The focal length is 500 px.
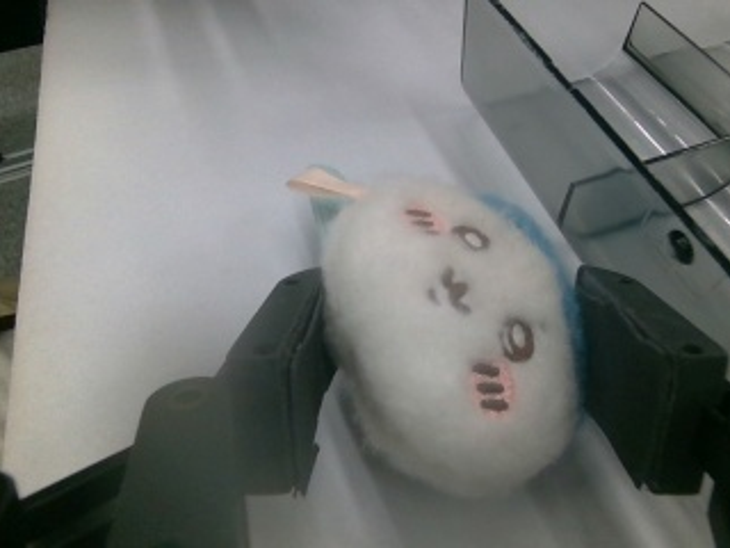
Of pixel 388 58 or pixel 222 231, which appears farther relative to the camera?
pixel 388 58

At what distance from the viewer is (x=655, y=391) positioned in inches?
2.52

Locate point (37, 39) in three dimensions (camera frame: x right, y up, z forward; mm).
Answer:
(-732, 527, 1176)

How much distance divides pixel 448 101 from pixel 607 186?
8.4cm

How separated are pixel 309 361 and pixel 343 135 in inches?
3.95

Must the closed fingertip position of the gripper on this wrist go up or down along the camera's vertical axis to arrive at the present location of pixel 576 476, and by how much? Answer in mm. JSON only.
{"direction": "down", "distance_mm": 35}

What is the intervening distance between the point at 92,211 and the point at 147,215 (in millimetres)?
17

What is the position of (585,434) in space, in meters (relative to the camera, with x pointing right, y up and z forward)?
(0.047, -0.034, 0.102)

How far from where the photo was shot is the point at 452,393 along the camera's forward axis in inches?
2.94

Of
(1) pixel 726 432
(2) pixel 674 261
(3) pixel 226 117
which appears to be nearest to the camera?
(1) pixel 726 432

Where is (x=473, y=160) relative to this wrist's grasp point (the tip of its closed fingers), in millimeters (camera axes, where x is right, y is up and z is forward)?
(14, 41, 37)

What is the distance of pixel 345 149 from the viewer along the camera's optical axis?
0.514 ft

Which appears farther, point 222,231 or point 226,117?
point 226,117

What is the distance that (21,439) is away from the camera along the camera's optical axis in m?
0.116

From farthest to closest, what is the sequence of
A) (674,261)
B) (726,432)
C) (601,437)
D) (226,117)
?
(226,117)
(601,437)
(674,261)
(726,432)

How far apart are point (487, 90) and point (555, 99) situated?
3.7 cm

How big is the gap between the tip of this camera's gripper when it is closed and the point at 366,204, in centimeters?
3.4

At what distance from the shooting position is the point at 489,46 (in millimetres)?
124

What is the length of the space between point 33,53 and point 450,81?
1.599m

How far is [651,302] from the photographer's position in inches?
2.90

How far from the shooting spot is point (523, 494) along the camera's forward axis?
0.097 metres

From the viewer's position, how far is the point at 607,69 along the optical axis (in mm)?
165

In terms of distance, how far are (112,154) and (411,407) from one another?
0.139 metres

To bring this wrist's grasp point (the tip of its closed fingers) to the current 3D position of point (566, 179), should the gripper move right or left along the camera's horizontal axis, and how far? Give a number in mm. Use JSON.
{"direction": "right", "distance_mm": 27}

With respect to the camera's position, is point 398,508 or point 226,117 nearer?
point 398,508

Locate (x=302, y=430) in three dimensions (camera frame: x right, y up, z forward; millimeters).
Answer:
(-9, -23, 75)

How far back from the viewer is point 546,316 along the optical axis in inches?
3.24
